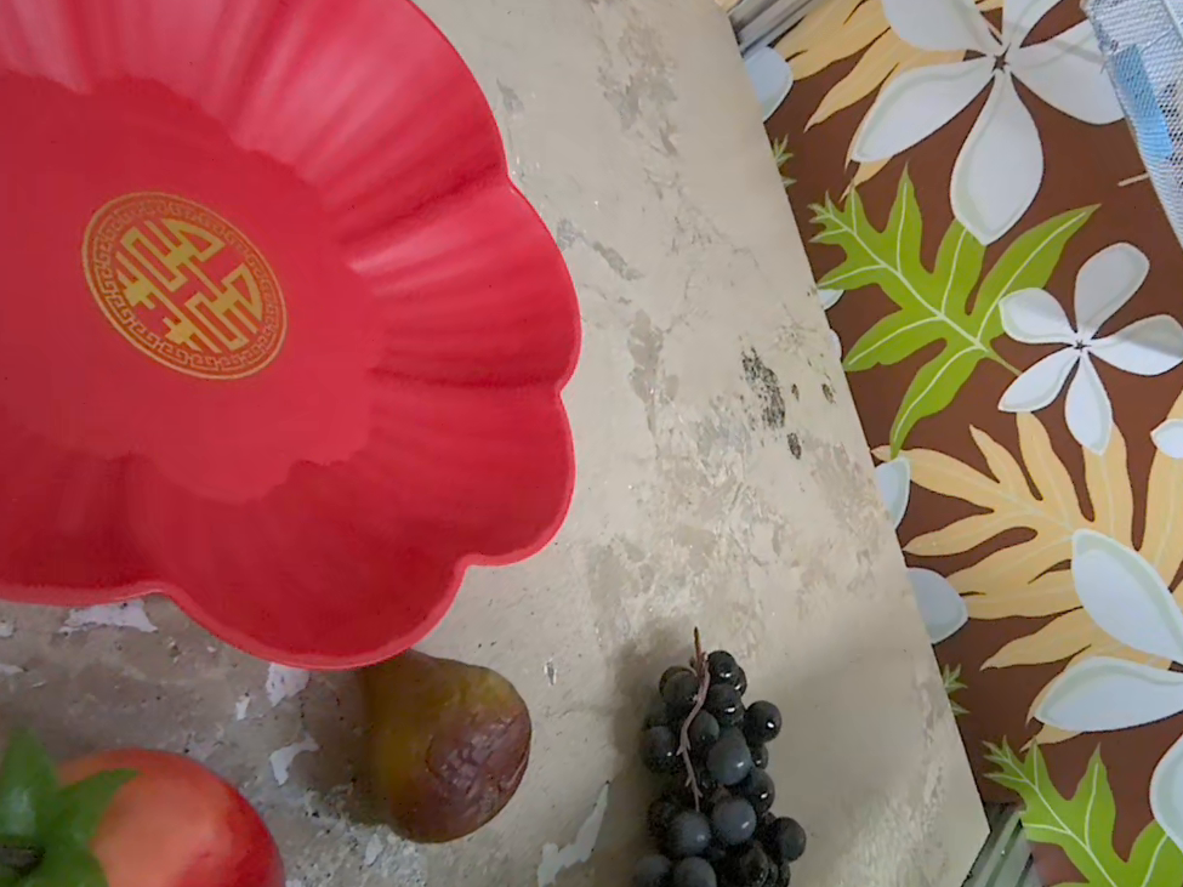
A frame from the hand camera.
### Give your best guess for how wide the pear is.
4.9 centimeters.

